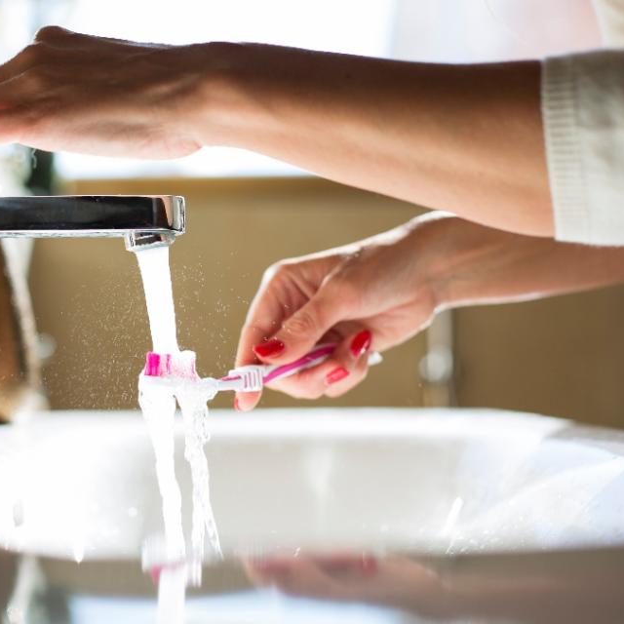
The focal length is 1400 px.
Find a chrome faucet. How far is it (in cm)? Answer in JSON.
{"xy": [8, 215], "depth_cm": 65.8}
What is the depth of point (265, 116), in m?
0.654
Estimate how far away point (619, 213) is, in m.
0.602
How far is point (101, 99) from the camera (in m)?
0.667
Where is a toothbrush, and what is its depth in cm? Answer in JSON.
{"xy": [239, 374], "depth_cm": 77.2}
